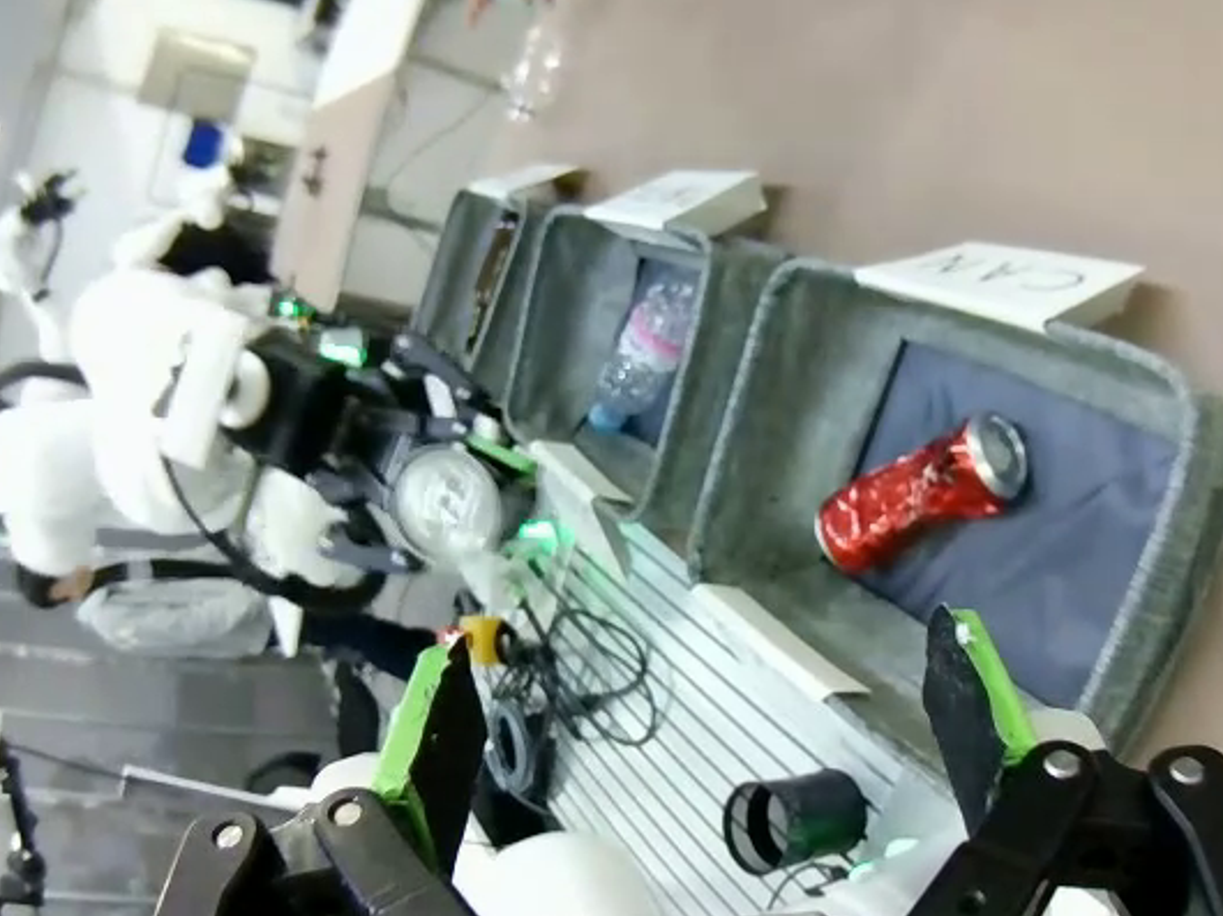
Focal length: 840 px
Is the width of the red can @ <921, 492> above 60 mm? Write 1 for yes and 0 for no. 0
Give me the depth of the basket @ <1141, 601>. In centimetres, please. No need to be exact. 30 cm.
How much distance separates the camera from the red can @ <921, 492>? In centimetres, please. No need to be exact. 47 cm.
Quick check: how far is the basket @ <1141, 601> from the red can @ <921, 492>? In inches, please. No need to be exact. 7 in.
